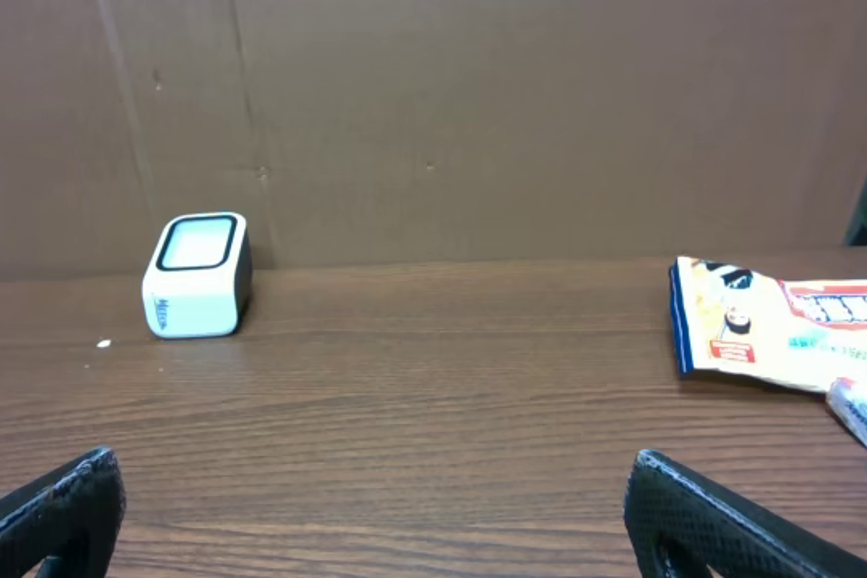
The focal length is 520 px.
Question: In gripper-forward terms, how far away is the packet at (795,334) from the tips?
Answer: It's 0.257 meters.

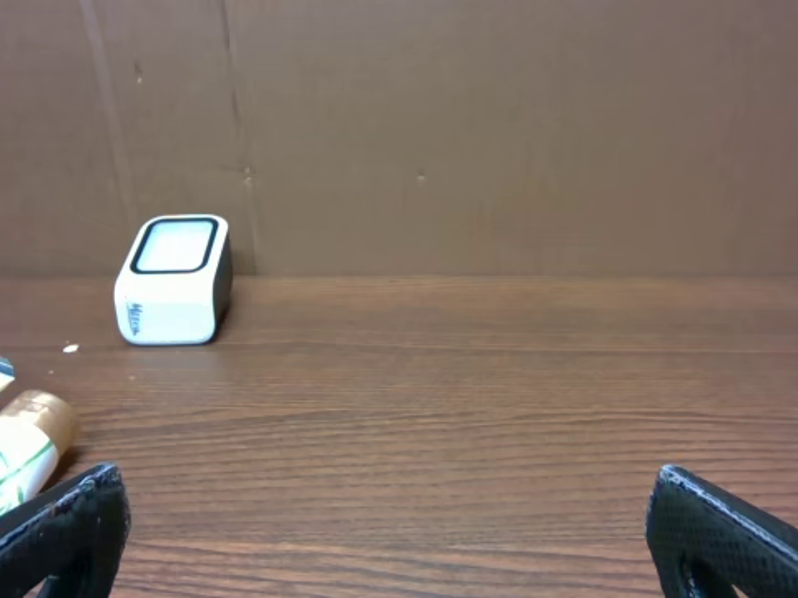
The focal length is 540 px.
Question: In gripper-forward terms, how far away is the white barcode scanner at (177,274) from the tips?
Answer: It's 0.382 meters.

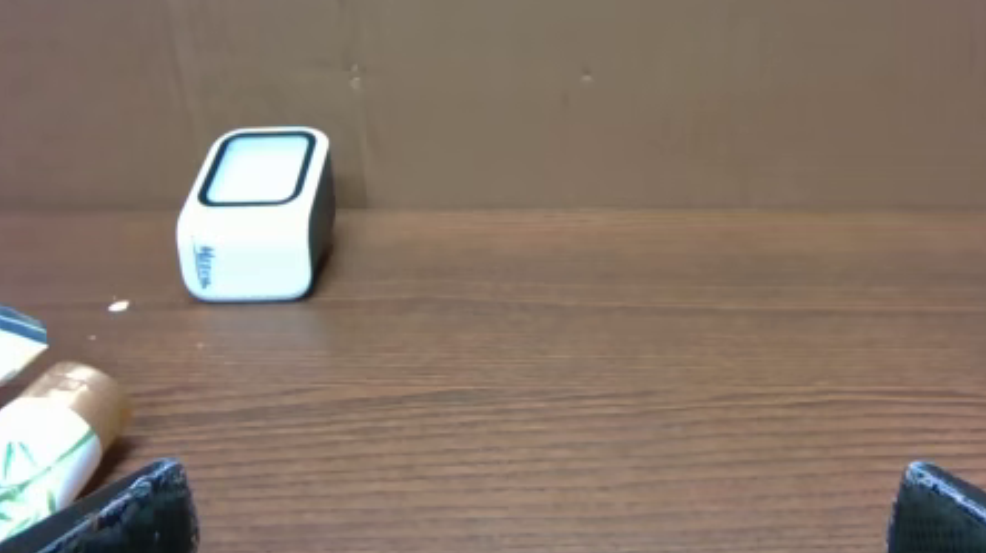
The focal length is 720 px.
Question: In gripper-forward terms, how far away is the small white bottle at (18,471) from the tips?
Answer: It's 0.164 meters.

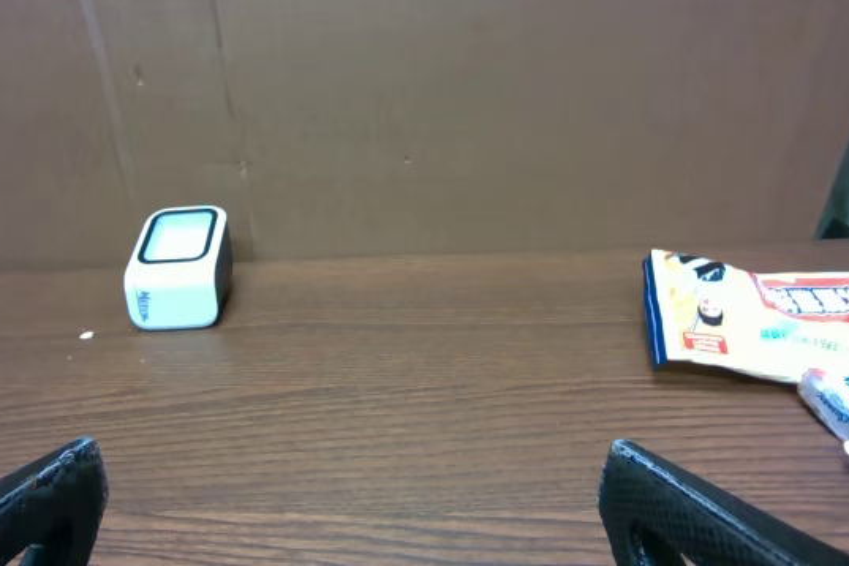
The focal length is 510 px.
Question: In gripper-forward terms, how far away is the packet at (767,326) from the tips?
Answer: It's 0.257 meters.

